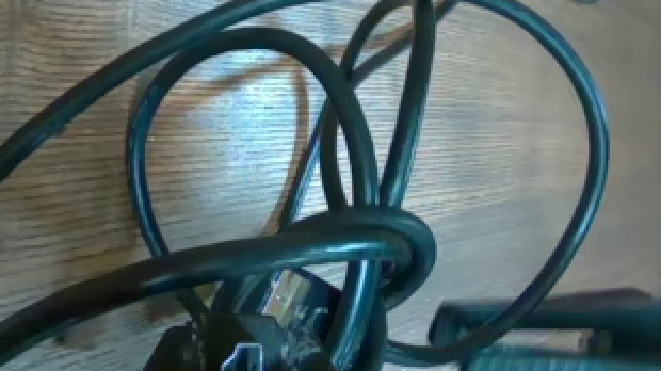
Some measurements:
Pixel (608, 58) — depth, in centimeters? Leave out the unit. 57.2
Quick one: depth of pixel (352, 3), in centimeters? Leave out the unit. 27.9
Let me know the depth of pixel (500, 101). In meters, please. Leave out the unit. 0.417
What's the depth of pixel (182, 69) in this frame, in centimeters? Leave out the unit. 20.4
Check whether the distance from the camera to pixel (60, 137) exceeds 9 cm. Yes.
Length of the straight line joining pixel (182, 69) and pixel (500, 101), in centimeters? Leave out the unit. 25.6
